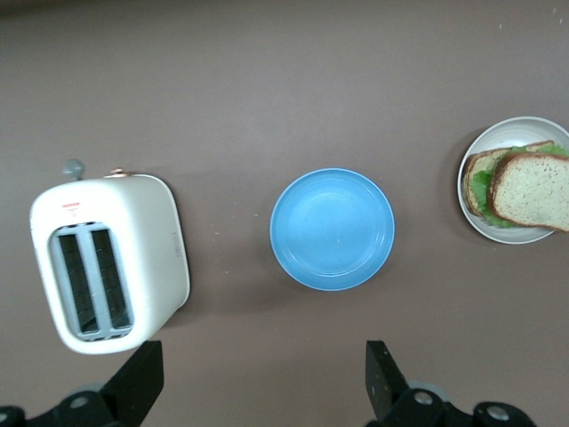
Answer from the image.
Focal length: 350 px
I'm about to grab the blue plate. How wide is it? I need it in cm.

19.8 cm.

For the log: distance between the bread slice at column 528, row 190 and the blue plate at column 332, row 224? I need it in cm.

29.0 cm.

